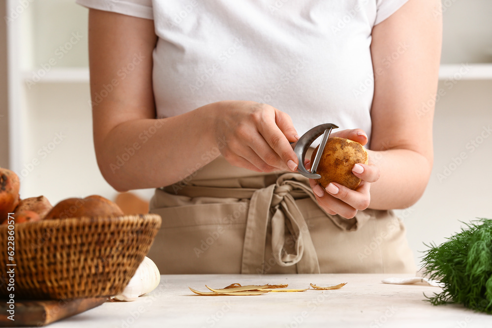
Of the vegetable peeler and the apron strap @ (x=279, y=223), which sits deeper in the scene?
apron strap
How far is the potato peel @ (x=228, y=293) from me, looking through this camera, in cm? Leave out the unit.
75
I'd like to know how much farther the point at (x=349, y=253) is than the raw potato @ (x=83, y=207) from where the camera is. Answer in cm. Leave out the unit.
44
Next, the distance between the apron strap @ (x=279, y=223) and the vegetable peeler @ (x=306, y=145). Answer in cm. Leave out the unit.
26
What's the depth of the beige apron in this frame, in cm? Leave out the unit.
104
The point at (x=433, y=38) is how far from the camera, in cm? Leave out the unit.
112
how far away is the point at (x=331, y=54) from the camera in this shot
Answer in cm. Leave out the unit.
107
